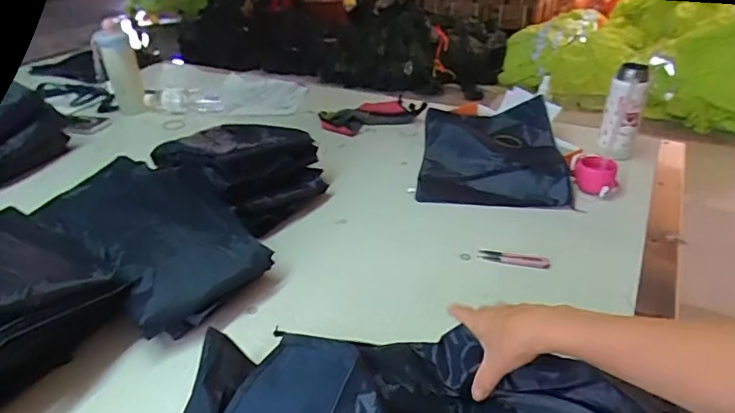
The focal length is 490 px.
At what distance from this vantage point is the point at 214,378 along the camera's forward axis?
53.3 cm

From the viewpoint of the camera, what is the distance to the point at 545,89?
1.139 m

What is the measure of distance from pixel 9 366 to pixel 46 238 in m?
0.197

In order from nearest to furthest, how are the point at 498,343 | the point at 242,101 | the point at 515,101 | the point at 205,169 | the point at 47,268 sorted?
1. the point at 498,343
2. the point at 47,268
3. the point at 205,169
4. the point at 515,101
5. the point at 242,101

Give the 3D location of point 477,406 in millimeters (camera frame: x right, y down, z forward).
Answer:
(113, 206, 508)

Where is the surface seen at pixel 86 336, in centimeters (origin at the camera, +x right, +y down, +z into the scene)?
(-35.7, 16.5, 62.5)

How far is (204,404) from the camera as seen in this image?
518 mm

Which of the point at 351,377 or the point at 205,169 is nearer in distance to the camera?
the point at 351,377

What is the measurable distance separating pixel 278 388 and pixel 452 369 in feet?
0.613

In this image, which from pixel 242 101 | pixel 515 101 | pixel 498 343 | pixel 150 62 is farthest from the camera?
pixel 150 62

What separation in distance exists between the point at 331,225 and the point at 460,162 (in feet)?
0.987

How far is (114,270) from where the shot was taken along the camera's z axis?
63.1 cm

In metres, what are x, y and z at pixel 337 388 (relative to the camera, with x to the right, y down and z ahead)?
(-0.030, 0.187, 0.505)

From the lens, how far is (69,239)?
0.676 meters

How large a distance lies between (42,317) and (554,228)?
767mm

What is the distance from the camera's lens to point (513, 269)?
746 mm

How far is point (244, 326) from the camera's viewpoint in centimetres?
67.1

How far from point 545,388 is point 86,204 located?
698 millimetres

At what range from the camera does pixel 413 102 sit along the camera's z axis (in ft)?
3.971

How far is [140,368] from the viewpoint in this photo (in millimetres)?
592

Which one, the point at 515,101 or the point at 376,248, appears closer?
the point at 376,248

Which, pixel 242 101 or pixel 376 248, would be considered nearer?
pixel 376 248

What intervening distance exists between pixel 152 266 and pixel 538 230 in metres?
0.630
